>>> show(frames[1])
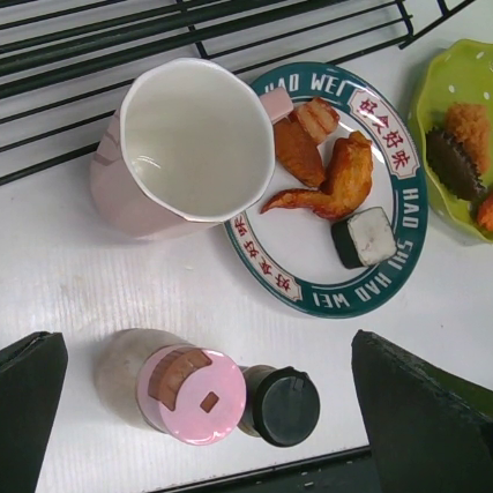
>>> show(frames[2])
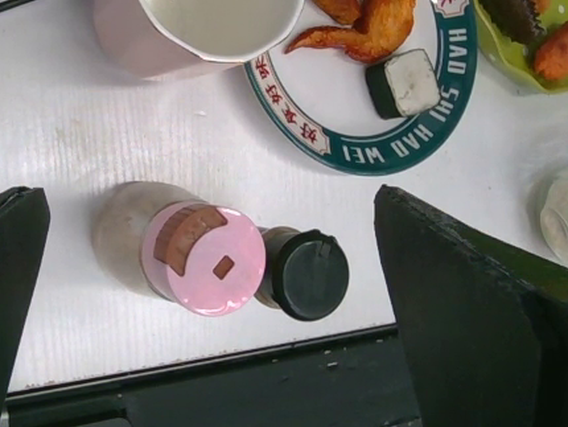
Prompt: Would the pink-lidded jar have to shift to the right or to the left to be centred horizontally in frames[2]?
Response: right

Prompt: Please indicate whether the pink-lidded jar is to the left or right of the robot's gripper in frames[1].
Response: left

